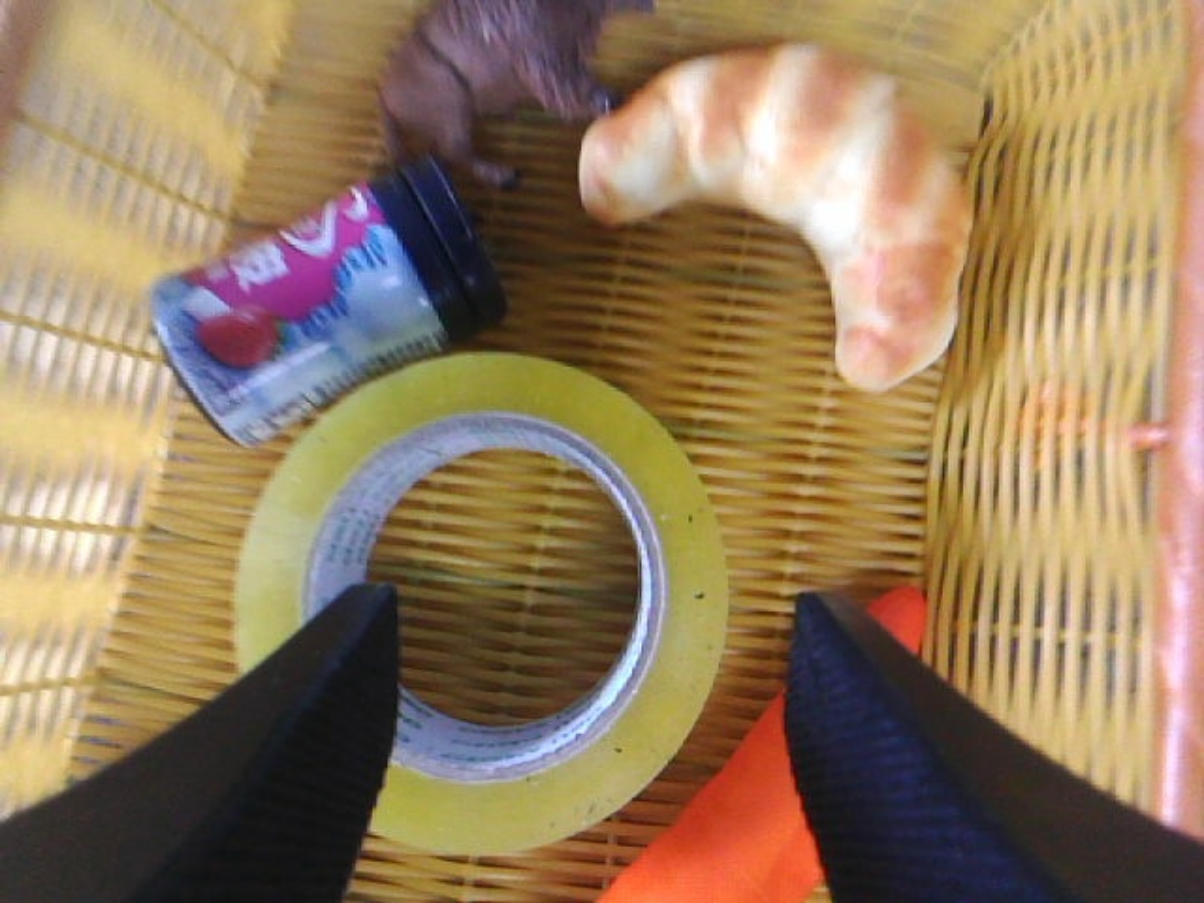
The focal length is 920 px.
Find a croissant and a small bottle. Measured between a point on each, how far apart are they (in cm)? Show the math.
Croissant: at (807, 162), depth ≈ 24.4 cm
Small bottle: at (320, 309), depth ≈ 22.6 cm
Difference across the image ≈ 12.9 cm
Depth difference = 24.4 - 22.6 = 1.8 cm
Distance = sqrt(difference across the image^2 + depth difference^2) = sqrt(12.9^2 + 1.8^2) = 13.0 cm
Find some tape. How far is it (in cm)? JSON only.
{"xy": [493, 593], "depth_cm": 26.1}
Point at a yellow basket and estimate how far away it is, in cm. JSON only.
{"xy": [1054, 379], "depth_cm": 24.0}
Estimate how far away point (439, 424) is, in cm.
21.9
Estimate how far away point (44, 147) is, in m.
0.223
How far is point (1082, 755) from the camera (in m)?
0.210
